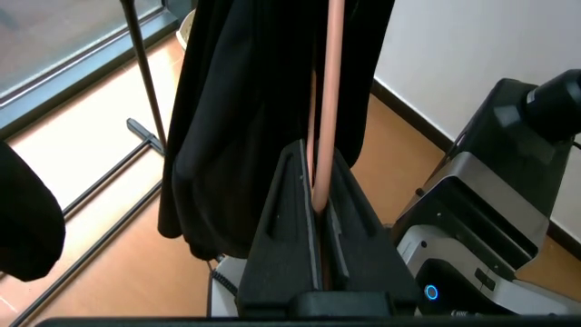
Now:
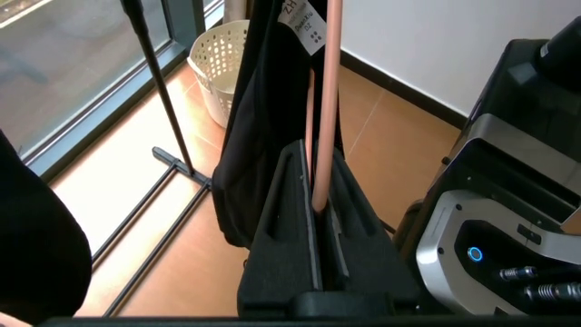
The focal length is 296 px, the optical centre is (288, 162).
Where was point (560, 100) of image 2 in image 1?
[536, 148]
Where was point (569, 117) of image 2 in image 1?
[542, 167]
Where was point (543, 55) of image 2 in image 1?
[529, 101]
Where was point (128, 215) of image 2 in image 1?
[91, 186]
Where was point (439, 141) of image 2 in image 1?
[418, 156]
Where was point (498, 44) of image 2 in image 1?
[488, 72]
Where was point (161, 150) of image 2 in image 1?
[136, 122]
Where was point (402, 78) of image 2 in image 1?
[392, 88]
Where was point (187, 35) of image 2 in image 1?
[181, 6]
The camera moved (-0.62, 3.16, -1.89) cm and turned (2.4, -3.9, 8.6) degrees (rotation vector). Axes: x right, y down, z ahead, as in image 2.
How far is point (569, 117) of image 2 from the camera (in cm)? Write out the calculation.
In image 1: (542, 167)
Lens distortion: small
With the camera's turn undone = (542, 167) rotated by (-2.4, 3.9, -8.6) degrees = (577, 138)
Disparity in y = 138 − 117 = 21 px
Pixels from centre = 138 − 162 = -24 px
Depth = (focal length × move down − pixels from centre × move ahead) / disparity = (296 × 3.16 − (-24) × (-1.89)) / 21 = (935.36 − 45.36) / 21 = 890 / 21 = 42.4 cm
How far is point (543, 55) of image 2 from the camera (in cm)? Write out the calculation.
In image 1: (529, 101)
Lens distortion: small
With the camera's turn undone = (529, 101) rotated by (-2.4, 3.9, -8.6) degrees = (550, 72)
Disparity in y = 72 − 55 = 17 px
Pixels from centre = 72 − 162 = -90 px
Depth = (focal length × move down − pixels from centre × move ahead) / disparity = (296 × 3.16 − (-90) × (-1.89)) / 17 = (935.36 − 170.1) / 17 = 765.26 / 17 = 45.0 cm
